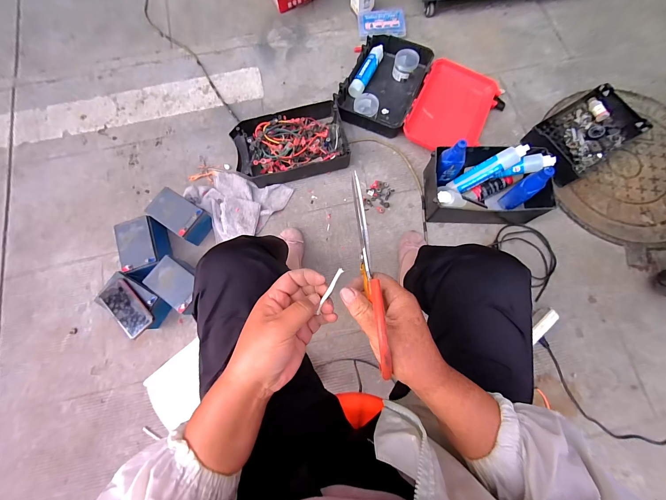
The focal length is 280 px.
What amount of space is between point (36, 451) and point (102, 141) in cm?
93.1

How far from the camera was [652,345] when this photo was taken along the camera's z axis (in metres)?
0.759

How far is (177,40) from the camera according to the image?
3.588ft

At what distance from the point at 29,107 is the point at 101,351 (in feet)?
3.131

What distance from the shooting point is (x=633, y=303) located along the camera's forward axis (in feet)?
2.547

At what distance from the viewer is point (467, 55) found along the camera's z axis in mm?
1073

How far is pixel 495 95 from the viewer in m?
0.967

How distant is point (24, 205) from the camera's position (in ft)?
3.029

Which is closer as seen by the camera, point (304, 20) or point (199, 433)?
point (199, 433)

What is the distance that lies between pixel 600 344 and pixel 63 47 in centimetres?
210.2

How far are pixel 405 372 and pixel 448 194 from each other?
61.9 centimetres

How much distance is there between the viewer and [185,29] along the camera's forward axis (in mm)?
1107

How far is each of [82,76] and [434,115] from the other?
131.2cm

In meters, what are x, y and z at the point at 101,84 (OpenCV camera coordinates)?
(-0.866, -0.616, 1.044)

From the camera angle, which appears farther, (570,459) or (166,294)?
(166,294)

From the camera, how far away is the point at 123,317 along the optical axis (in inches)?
28.33

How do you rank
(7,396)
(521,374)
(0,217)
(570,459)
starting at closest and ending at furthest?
(570,459) → (521,374) → (7,396) → (0,217)

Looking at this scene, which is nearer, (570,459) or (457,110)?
(570,459)

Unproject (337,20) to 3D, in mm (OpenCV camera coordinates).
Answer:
(19, -917, 1116)

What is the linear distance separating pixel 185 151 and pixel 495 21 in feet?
4.174

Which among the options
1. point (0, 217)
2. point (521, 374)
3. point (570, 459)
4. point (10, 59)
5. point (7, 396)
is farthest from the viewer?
point (10, 59)

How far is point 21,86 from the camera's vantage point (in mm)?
1052

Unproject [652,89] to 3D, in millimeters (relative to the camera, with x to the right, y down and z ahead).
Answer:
(1146, -576, 1005)
